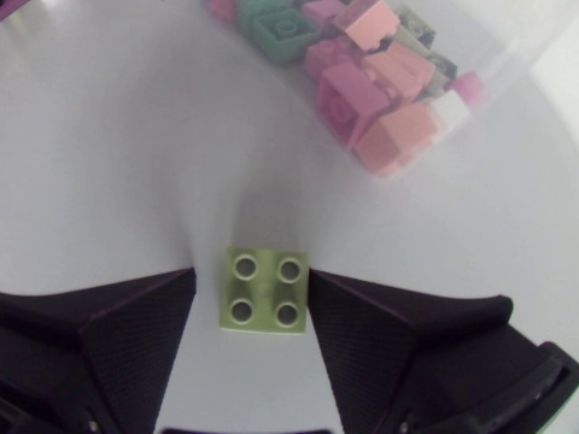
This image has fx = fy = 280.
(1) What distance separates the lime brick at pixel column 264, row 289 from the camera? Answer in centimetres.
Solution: Roughly 9.6cm from the viewpoint.
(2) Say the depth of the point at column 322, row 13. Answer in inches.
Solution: 5.5in.
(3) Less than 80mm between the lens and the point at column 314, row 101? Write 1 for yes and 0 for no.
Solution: 0
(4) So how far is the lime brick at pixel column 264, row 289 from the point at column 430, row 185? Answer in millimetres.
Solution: Roughly 114mm in a straight line.
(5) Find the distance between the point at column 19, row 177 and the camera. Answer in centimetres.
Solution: Its depth is about 11.1cm.
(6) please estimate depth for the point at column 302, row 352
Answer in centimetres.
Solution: Its depth is about 11.0cm.
